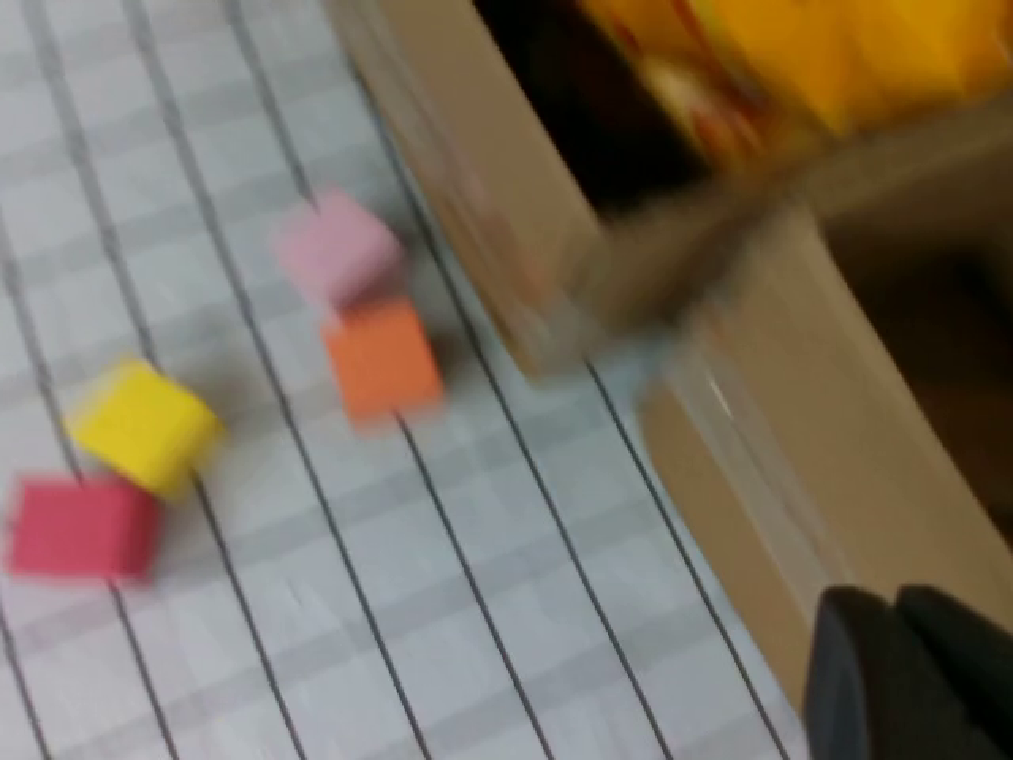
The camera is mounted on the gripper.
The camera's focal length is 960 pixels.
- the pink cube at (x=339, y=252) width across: 4 cm
